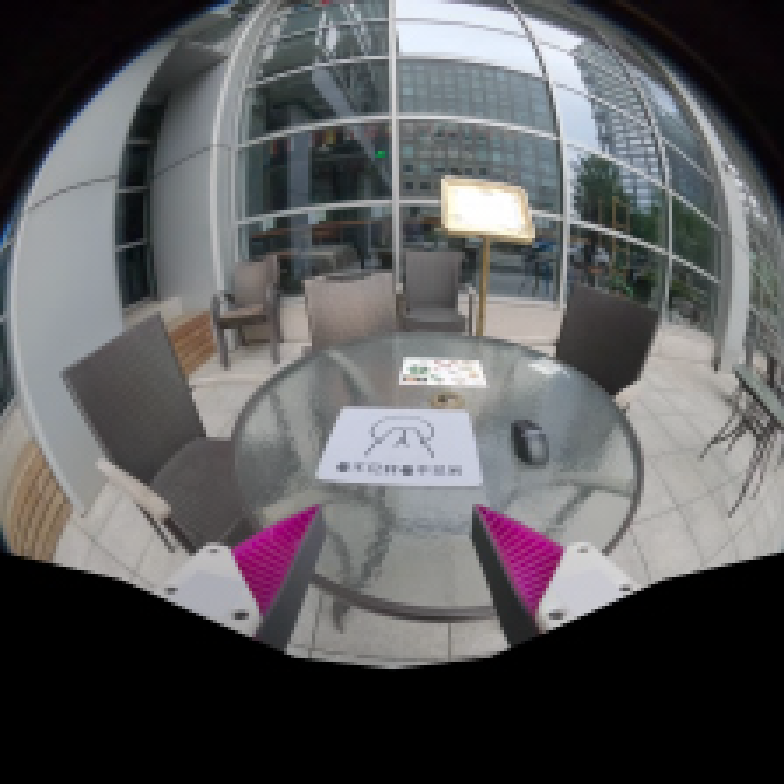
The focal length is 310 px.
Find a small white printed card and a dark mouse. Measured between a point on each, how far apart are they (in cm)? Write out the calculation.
Small white printed card: pixel (386, 446), depth ≈ 54.6 cm
Dark mouse: pixel (530, 439), depth ≈ 49.4 cm
Offset across the image ≈ 25.1 cm
Depth offset = 54.6 − 49.4 = 5.2 cm
Distance = √(offset across the image² + depth offset²) = √(25.1² + 5.2²) = 25.6 cm
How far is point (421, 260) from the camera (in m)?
2.599
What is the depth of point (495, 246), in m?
2.898
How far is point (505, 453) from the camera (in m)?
0.519
